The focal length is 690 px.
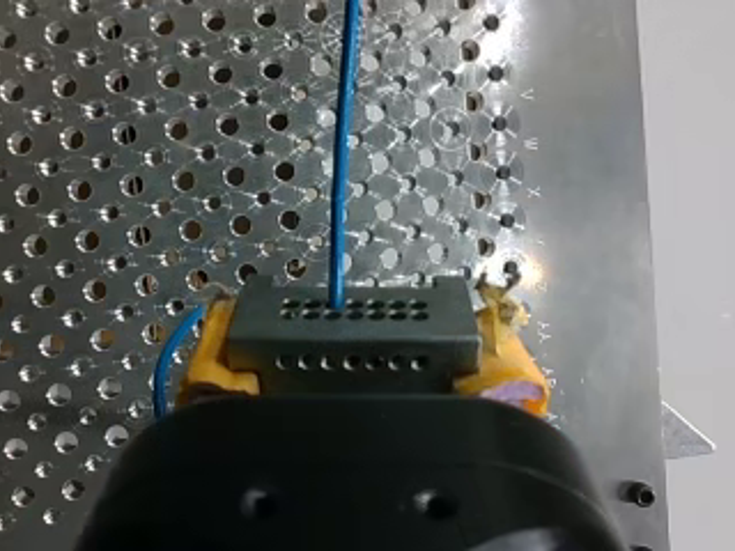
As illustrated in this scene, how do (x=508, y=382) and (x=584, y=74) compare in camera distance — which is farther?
(x=584, y=74)

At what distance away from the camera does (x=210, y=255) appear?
0.29 metres

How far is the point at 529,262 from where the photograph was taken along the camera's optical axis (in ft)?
1.01

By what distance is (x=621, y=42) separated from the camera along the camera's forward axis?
30.7 cm

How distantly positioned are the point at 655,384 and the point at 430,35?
185mm

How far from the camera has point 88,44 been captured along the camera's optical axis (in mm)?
277

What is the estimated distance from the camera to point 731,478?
34.3cm

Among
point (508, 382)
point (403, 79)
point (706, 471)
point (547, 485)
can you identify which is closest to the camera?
point (547, 485)

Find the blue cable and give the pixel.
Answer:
[343, 148]

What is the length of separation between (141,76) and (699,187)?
25.2 cm

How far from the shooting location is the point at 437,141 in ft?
0.97

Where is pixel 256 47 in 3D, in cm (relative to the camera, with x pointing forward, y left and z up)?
(28.3, 4.5, 9.2)

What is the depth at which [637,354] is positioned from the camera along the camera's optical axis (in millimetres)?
317

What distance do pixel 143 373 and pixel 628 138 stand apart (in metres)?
0.23

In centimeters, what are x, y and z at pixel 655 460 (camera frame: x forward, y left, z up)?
(32.0, -13.3, -8.5)

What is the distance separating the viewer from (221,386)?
0.12 metres

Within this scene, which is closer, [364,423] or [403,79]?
[364,423]

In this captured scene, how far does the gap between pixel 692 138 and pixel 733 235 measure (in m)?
0.05

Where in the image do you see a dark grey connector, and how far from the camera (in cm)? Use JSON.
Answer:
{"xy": [350, 324], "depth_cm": 12.1}
